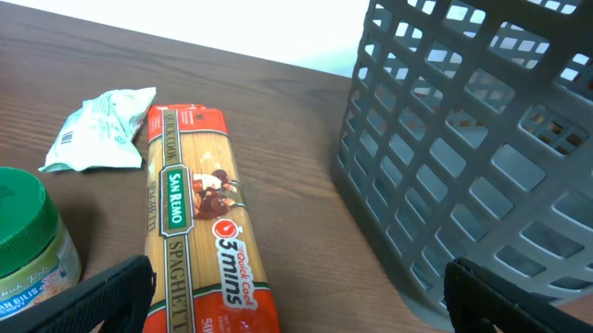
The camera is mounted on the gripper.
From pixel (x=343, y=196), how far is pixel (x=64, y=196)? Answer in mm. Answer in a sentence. The distance from pixel (x=343, y=196) to pixel (x=64, y=196) is 269 millimetres.
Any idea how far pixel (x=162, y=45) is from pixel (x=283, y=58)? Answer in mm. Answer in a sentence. Measured point to point, pixel (x=162, y=45) and pixel (x=283, y=58) are 221 millimetres apart.
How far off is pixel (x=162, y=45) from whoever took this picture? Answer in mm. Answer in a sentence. Looking through the camera, pixel (x=162, y=45) is about 528 millimetres away.
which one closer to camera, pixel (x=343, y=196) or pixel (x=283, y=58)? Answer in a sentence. Between pixel (x=343, y=196) and pixel (x=283, y=58), the one closer to the camera is pixel (x=343, y=196).
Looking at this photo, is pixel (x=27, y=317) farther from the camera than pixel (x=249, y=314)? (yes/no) No
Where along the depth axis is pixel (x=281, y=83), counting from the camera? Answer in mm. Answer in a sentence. Pixel (x=281, y=83) is at a depth of 517 millimetres.
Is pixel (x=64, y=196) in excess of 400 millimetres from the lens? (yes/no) No
